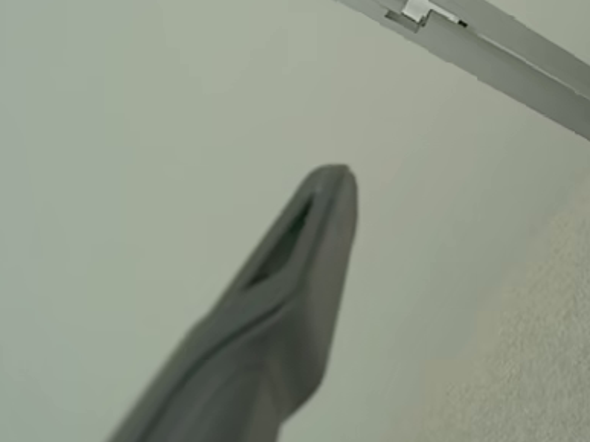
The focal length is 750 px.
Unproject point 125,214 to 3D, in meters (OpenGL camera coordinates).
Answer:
(-0.193, 0.012, -0.969)

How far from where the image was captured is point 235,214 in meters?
0.94

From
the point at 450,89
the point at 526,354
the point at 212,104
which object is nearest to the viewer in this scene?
the point at 526,354

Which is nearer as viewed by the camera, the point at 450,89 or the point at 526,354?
the point at 526,354

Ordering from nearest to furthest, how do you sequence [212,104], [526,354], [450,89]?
[526,354], [450,89], [212,104]

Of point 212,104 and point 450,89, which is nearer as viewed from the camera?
point 450,89

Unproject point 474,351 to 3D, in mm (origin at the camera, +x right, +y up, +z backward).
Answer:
(120, -88, -505)

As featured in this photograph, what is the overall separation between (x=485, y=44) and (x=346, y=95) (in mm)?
160

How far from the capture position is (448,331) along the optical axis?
97.7cm

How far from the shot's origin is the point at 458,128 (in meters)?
0.80

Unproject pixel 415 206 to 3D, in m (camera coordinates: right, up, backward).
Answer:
(0.139, 0.016, -0.875)

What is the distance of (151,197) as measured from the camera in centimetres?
94.7

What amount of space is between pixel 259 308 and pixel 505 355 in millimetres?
389

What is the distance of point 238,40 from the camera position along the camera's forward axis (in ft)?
2.63

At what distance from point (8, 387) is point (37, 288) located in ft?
0.66

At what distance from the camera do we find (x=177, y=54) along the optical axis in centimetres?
82.6

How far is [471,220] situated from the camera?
2.858 ft

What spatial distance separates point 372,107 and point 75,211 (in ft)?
1.28

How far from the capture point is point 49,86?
2.904ft

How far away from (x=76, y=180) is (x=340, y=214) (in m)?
0.88

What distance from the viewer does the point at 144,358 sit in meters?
1.11

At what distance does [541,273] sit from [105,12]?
55.4 centimetres
